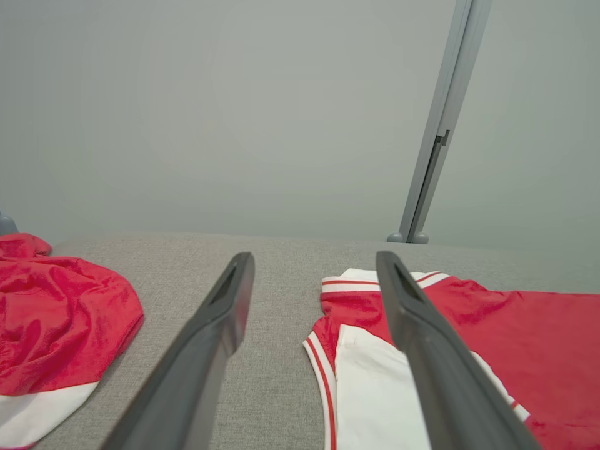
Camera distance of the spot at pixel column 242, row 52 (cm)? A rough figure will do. 59 cm
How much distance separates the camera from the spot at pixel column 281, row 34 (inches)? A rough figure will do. 23 in
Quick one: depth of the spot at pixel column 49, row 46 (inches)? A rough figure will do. 23 in
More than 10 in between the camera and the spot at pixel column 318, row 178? yes
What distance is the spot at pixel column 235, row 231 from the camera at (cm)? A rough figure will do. 77 cm
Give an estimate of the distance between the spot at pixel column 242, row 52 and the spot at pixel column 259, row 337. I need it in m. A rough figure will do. 0.53 m
